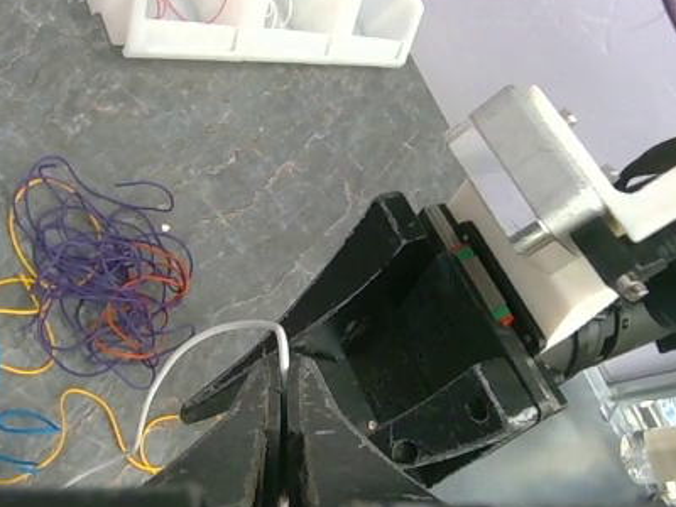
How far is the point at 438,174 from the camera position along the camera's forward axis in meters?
0.791

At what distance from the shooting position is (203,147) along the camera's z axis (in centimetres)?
55.3

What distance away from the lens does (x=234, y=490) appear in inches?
2.92

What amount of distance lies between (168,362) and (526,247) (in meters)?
0.335

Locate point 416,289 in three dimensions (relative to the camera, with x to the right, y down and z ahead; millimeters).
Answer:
(27, 13, 233)

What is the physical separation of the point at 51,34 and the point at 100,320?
22.2cm

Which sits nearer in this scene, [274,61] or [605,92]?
[274,61]

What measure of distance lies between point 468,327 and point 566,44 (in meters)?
0.658

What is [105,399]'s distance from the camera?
1.374 ft

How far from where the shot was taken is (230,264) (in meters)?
0.531

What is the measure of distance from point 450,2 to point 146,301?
574 mm

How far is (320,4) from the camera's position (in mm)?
660

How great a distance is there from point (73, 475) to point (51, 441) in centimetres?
2.5

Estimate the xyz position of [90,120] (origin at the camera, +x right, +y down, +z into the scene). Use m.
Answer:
(-0.184, -0.098, 0.485)

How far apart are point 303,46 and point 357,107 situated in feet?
0.367

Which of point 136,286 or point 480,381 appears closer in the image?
point 480,381

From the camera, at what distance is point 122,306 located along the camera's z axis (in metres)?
0.445

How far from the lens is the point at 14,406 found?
378 millimetres

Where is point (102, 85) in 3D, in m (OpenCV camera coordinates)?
(-0.181, -0.129, 0.503)

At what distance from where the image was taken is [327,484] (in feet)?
0.252

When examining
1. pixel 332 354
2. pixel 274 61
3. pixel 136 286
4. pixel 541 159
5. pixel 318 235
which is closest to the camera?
pixel 541 159

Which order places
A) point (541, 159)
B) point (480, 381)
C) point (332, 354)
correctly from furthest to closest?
point (332, 354) → point (480, 381) → point (541, 159)

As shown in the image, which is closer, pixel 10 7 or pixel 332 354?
pixel 332 354
